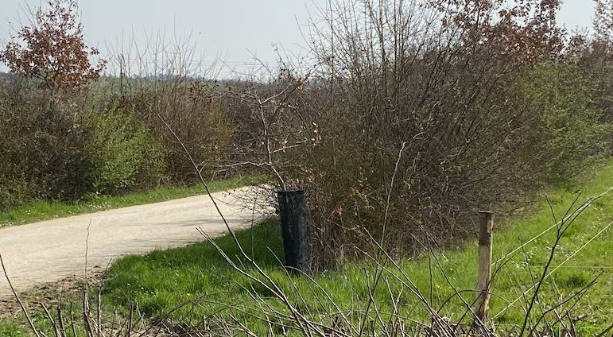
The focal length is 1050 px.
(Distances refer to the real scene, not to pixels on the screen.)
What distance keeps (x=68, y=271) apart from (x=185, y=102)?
14327mm

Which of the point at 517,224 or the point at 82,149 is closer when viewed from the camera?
the point at 517,224

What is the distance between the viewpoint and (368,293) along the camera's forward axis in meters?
2.81

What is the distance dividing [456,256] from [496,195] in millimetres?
1897

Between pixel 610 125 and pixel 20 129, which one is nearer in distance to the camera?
pixel 20 129

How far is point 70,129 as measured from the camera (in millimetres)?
20811

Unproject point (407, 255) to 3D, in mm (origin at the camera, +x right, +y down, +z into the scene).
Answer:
(1105, 964, 11726)

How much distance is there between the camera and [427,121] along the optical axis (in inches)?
477

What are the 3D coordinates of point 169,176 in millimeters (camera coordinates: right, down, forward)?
(-3224, 180, 24444)

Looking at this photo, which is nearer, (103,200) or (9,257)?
(9,257)

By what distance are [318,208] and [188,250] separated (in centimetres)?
165

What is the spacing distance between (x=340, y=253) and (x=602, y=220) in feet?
31.5

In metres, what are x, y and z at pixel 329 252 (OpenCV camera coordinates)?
(0.24, 0.91, 11.43)

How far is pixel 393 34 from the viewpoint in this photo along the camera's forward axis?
13200 millimetres

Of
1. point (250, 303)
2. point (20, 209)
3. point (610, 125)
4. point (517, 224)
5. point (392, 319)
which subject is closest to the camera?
point (392, 319)

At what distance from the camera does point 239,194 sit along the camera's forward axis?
49.7ft

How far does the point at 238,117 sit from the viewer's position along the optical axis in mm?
23414

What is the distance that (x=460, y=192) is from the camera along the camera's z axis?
1265cm

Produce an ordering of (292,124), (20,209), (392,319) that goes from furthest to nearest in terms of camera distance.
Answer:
(20,209), (292,124), (392,319)

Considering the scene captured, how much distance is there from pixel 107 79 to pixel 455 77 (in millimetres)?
14102

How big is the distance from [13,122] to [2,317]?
36.9 ft

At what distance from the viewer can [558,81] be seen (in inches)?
875

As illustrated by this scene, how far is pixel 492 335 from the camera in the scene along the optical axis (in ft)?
7.60
